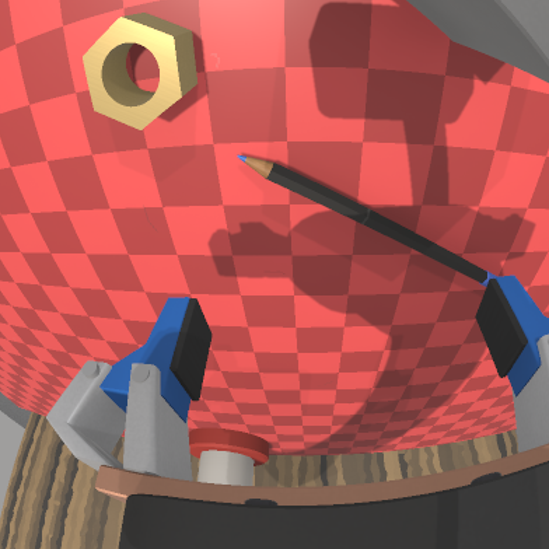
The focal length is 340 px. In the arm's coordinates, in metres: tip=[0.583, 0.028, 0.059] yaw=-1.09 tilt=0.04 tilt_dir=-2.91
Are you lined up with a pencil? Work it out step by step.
Pencil: pixel (364, 216)
Where the gripper would land: (336, 211)
Gap right in the picture ≈ 0.010 m
Gap up in the picture ≈ -0.002 m
Picture right, in the arm's axes = (cos(yaw), sin(yaw)) = (cos(-1.09), sin(-1.09)) = (0.462, -0.887)
Picture up, in the arm's axes = (-sin(yaw), cos(yaw)) = (0.887, 0.462)
Move = gap right · picture right + gap up · picture up = 0.010 · (0.462, -0.887) + (-0.002) · (0.887, 0.462) = (0.003, -0.010) m
New position = tip + move = (0.583, 0.028) + (0.003, -0.010) = (0.586, 0.018) m
Distance to move = √(0.003² + (-0.010)²) = 0.010 m
Lined up (within 0.02 m)? 0.010 < 0.02, so yes
